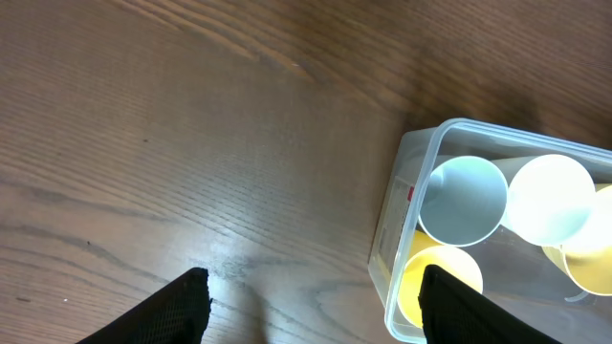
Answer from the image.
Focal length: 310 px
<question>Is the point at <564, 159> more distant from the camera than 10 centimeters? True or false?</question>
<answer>True</answer>
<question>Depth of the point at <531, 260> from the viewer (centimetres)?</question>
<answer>I'd estimate 36.5 centimeters.</answer>
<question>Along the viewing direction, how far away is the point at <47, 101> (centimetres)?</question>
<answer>29.1 centimeters or so.</answer>
